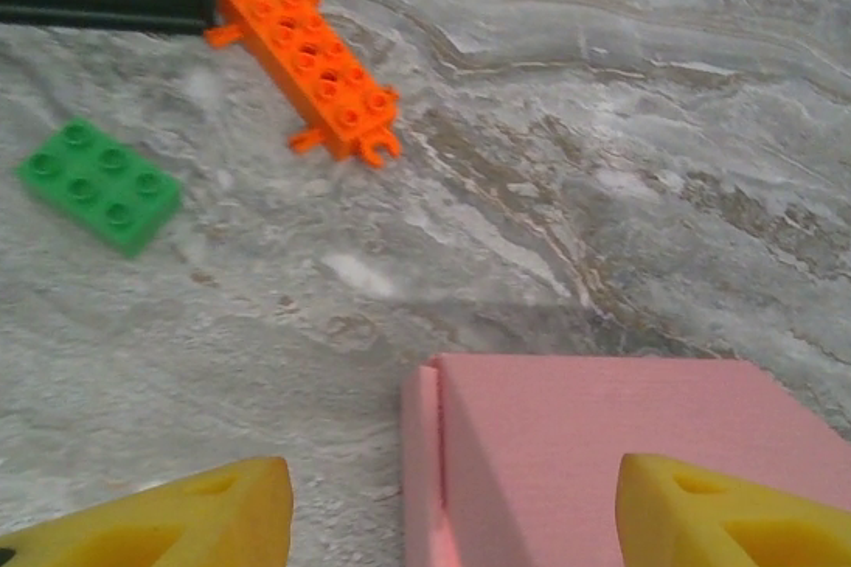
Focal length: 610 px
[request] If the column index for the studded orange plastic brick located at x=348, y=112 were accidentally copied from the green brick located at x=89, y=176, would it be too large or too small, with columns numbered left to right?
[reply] too small
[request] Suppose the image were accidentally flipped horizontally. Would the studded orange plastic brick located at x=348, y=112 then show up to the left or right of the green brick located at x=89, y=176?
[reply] left
